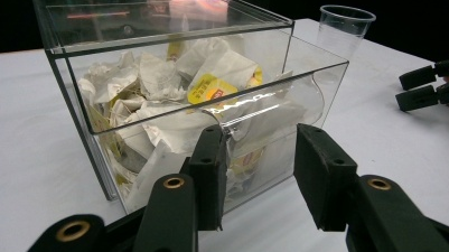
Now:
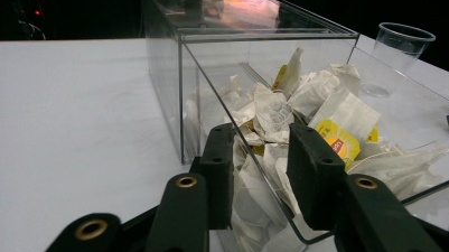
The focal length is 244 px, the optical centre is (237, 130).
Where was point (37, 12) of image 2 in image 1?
out of view
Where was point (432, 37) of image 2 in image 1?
[373, 17]
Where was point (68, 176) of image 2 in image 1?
out of view
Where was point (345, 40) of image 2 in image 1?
[280, 30]
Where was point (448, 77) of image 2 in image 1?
[392, 55]
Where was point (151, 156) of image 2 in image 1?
[68, 196]
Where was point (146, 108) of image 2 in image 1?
[64, 133]
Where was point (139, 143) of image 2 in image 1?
[52, 182]
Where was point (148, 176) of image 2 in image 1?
hidden
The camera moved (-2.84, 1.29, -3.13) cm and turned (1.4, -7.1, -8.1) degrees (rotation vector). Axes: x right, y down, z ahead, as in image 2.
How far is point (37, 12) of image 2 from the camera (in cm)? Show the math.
In image 1: out of view, so can't triangulate
Depth ≈ 149.8 cm
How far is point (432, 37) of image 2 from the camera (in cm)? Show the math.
In image 1: (373, 17)
Lens distortion: small
Without the rotation = (373, 17) rotated by (-1.4, 7.1, 8.1) degrees = (430, 39)
Disparity in x = 430 - 432 = -2 px, too small to triangulate
Depth ≈ 31.8 cm
